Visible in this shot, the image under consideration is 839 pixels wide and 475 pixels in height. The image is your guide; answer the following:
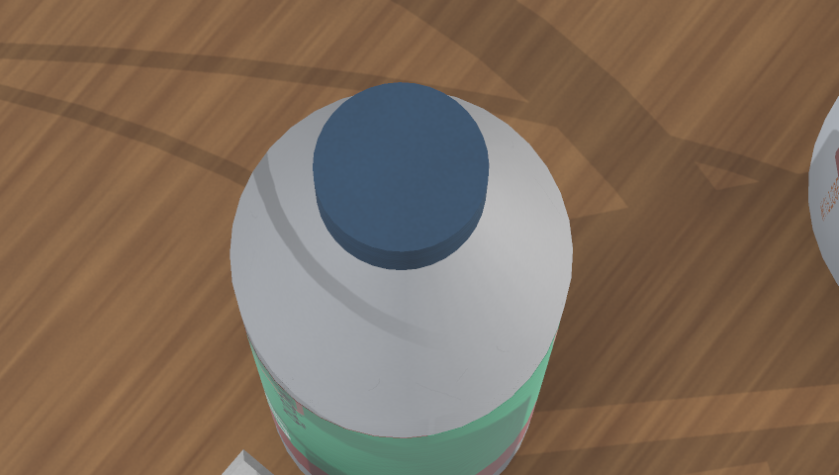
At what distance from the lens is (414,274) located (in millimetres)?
407

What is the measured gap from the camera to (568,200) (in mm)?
588

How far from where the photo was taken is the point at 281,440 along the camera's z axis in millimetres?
572

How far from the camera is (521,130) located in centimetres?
59.2

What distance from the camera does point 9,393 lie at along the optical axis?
1.884 feet

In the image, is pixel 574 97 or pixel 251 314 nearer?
pixel 251 314

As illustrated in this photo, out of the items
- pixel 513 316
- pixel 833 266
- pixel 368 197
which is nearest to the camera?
pixel 368 197

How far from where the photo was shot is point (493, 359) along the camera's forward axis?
43.2 centimetres

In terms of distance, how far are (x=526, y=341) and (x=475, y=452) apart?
68mm

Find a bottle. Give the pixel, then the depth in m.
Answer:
(401, 284), 0.409 m

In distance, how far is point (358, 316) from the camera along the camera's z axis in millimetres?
417

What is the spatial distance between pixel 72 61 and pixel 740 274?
181 millimetres

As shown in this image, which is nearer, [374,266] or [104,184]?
[374,266]

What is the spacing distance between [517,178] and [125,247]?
179 mm

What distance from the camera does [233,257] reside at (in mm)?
444

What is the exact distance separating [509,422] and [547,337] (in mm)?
54

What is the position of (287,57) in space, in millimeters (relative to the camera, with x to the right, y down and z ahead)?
(-34, -47, 597)

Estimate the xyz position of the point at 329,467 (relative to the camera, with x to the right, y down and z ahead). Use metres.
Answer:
(-0.020, 0.052, 0.518)
